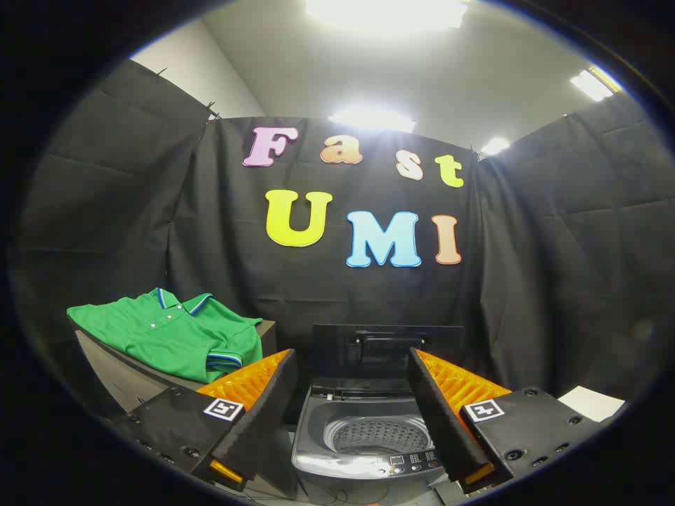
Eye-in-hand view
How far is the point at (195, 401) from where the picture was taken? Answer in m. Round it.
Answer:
Its depth is about 0.06 m.
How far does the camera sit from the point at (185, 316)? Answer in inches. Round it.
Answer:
I'd estimate 14 in.
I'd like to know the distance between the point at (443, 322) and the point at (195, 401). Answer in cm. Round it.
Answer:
My estimate is 120 cm.
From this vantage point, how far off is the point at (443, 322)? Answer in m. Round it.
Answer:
The depth is 1.04 m.
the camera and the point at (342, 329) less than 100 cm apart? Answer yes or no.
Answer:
yes
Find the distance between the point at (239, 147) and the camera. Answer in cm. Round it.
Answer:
It's about 109 cm away.
